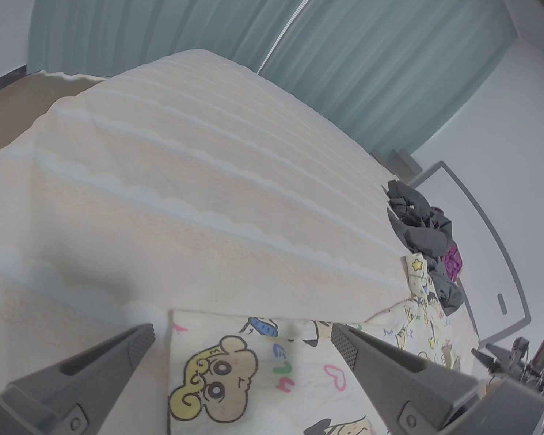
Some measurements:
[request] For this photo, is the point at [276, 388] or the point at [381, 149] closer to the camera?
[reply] The point at [276, 388].
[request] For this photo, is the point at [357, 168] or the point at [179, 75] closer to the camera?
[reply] The point at [179, 75].
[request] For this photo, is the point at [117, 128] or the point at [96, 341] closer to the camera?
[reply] The point at [96, 341].
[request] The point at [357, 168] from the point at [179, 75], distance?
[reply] 56.7 centimetres.
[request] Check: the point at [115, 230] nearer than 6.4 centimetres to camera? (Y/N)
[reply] N.
